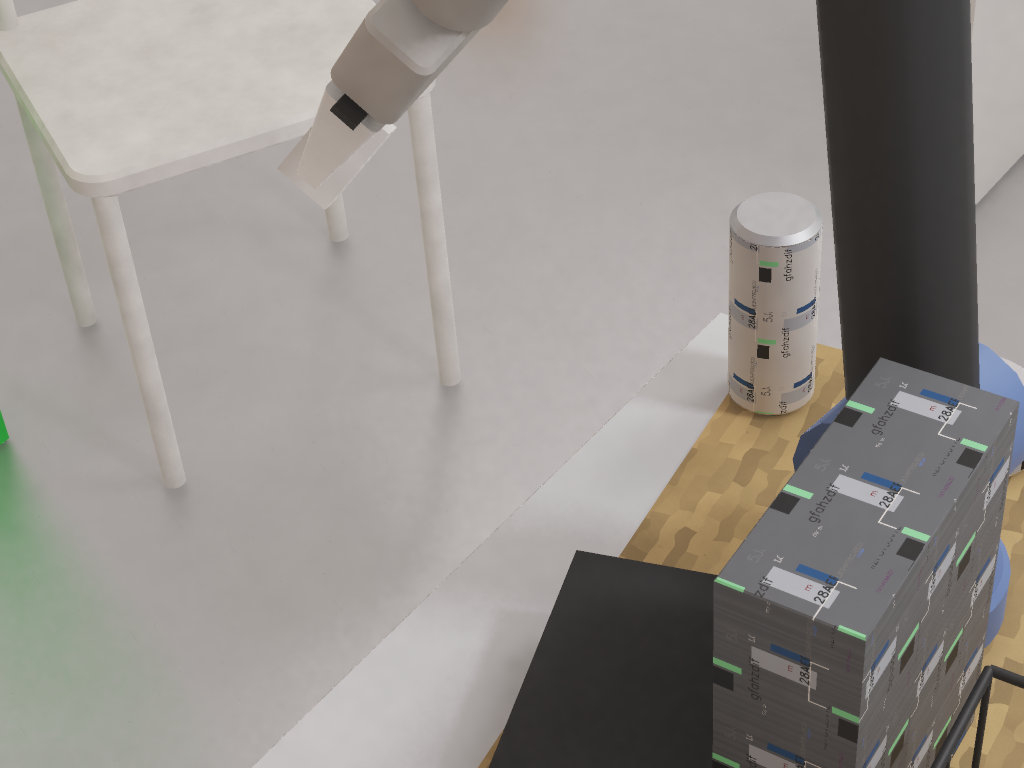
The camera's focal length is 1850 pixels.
please estimate depth for the surface at (301, 131)
about 2.07 m
What distance is the box at (866, 583) from the camera at?
about 0.73 m
If you stretched a string from the can at (773, 302) straight to the box at (866, 583), how long would it be?
about 0.37 m
How far from the camera would you say the can at (773, 302) is?
about 1.07 m
